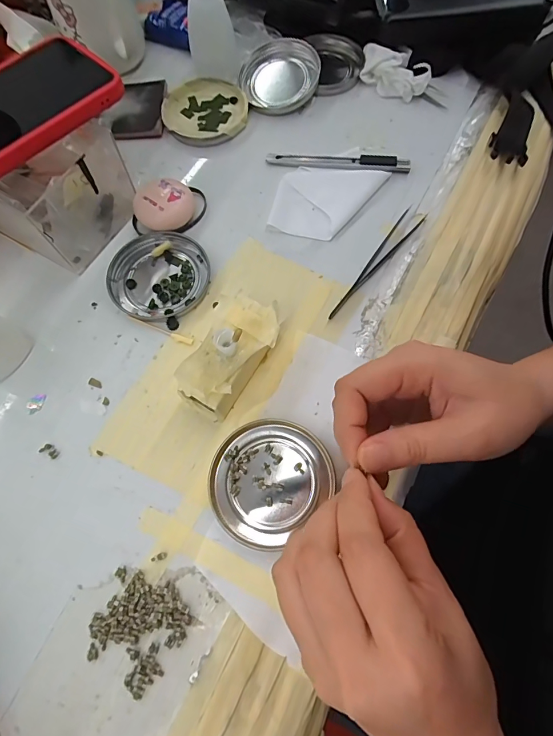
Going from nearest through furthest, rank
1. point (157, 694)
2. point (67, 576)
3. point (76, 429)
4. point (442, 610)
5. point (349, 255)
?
1. point (442, 610)
2. point (157, 694)
3. point (67, 576)
4. point (76, 429)
5. point (349, 255)

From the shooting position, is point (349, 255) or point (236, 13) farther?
point (236, 13)

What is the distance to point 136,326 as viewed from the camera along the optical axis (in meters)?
0.297

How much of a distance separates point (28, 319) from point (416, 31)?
433 mm

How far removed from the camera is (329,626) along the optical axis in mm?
142

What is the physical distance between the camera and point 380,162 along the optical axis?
34.0cm

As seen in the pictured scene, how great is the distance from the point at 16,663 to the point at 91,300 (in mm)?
240

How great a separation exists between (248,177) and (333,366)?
195mm

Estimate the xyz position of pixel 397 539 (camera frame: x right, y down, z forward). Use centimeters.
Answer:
(5.6, 7.9, 17.7)

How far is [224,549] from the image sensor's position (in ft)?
0.793

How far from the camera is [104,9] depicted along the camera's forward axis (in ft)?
1.097

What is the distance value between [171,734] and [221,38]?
0.542 meters

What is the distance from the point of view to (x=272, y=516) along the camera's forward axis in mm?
245

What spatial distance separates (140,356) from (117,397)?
0.111 ft

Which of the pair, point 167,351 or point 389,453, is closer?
point 389,453

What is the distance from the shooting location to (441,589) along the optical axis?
16.9cm

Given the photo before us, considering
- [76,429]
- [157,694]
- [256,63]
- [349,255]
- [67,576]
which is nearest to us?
[157,694]

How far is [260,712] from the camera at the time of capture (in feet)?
0.686

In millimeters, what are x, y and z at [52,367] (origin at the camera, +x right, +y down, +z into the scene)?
(-167, 0, 288)

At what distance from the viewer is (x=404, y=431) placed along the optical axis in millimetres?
191

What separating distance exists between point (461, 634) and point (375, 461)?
76 mm

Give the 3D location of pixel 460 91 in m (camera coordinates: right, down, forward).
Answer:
(0.181, -0.272, 0.380)

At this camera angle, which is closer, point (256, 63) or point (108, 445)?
point (108, 445)
